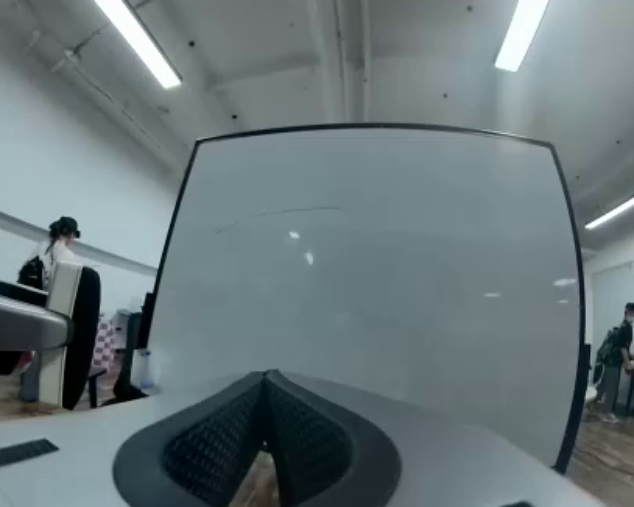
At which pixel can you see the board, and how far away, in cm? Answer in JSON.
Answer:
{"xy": [377, 290], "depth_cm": 55.1}

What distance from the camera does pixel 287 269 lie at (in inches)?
23.30

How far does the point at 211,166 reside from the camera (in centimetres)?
72.7

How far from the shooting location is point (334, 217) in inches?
24.14

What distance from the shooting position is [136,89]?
6.228 ft

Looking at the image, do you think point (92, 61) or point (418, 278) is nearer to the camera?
point (418, 278)

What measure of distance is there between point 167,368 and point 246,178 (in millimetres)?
629

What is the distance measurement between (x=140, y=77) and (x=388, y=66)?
2.727 m

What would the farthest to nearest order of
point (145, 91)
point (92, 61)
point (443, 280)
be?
point (145, 91) > point (92, 61) > point (443, 280)

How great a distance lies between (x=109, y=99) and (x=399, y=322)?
322.7cm

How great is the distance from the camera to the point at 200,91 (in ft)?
7.044

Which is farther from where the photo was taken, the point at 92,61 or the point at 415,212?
the point at 92,61

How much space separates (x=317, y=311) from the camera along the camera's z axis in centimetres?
55.6

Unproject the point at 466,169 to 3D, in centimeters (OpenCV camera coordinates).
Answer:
(42.4, -23.0, 60.2)

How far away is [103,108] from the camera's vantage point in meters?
1.782

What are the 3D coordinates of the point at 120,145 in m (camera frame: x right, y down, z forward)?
(-2.486, -1.424, 2.235)

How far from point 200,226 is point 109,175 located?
9.216 feet

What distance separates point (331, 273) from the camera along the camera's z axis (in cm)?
57.5
